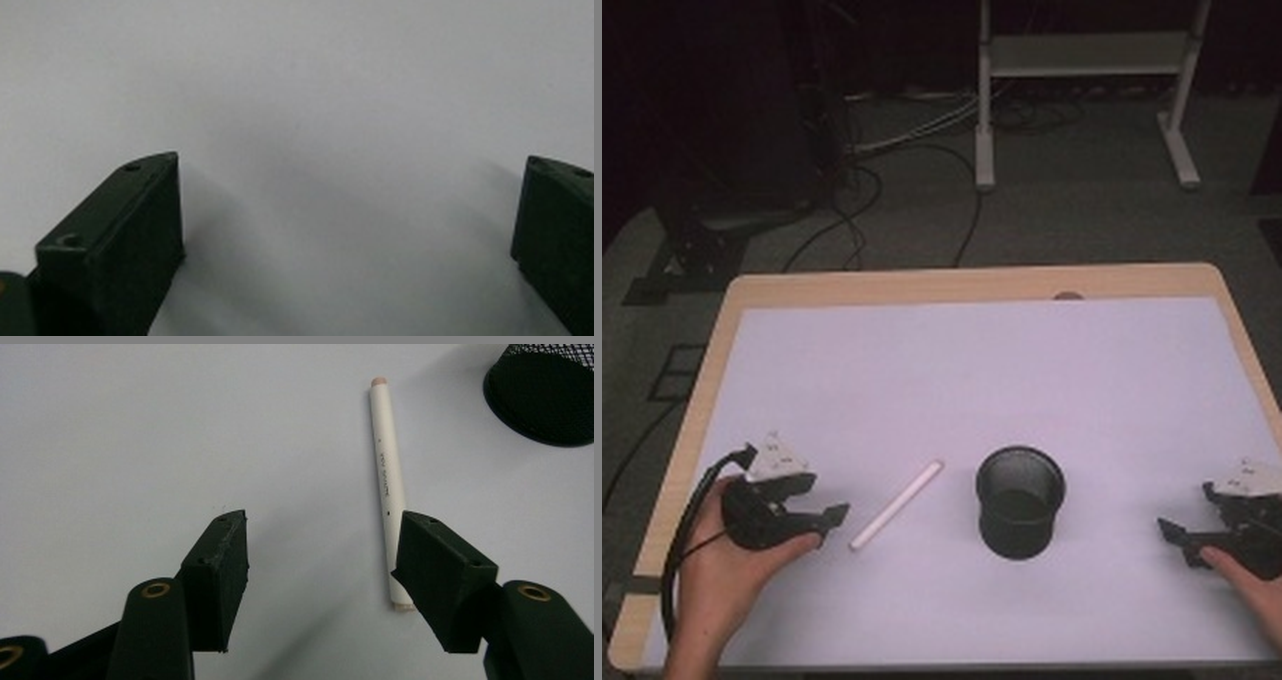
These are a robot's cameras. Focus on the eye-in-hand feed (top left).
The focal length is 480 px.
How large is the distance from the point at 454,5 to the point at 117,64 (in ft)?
0.320

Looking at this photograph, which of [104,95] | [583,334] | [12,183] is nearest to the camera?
[583,334]

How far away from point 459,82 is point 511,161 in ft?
0.083

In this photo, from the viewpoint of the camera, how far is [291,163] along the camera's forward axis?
115 millimetres

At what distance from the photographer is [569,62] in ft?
0.423

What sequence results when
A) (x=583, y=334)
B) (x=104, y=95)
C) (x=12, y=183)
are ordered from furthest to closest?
(x=104, y=95) > (x=12, y=183) > (x=583, y=334)

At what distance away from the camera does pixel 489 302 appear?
100mm

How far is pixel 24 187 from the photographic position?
0.097m

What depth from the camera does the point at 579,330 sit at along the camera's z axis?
0.240 ft

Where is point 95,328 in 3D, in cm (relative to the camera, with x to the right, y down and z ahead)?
(-2.5, 2.0, 6.1)

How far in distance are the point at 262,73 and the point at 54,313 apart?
0.268ft

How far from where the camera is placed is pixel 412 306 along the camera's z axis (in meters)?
0.100

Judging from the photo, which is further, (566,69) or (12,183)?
(566,69)

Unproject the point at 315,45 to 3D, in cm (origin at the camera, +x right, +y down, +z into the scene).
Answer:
(0.5, -3.4, 13.1)

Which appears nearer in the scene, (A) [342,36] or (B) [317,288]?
(B) [317,288]

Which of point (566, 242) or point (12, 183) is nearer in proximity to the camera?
point (566, 242)

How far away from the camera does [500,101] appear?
123 millimetres

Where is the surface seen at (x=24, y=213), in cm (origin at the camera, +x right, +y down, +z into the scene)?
(-5.3, 0.9, 9.4)

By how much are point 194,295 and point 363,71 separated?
7.1 centimetres

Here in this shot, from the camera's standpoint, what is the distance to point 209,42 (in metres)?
0.132

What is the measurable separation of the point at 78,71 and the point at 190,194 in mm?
49

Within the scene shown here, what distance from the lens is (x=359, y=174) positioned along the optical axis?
0.373 feet

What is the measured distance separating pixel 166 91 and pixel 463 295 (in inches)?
3.40
